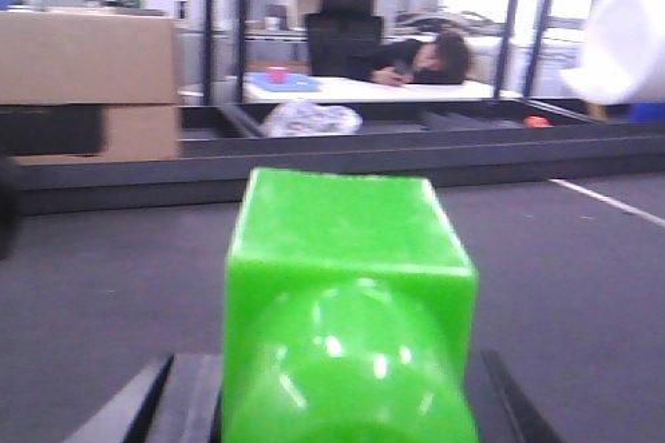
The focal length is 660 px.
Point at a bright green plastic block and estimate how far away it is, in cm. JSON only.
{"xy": [349, 303], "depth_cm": 9.0}
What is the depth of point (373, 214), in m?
0.113
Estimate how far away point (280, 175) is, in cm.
12.6
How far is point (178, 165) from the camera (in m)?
1.036
